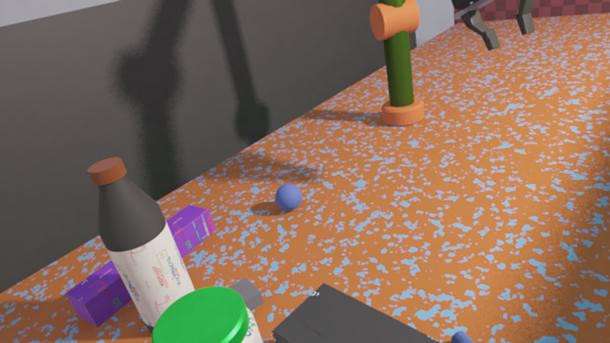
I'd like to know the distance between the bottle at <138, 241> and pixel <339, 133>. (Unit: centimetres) About 52.1 centimetres.
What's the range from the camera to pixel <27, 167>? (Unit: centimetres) About 72.7 centimetres.
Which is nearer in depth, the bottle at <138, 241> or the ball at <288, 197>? The bottle.
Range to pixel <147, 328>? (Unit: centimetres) About 45.4 centimetres.
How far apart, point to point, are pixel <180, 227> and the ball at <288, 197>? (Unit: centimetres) About 15.3 centimetres.
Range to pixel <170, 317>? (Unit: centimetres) About 29.5 centimetres.
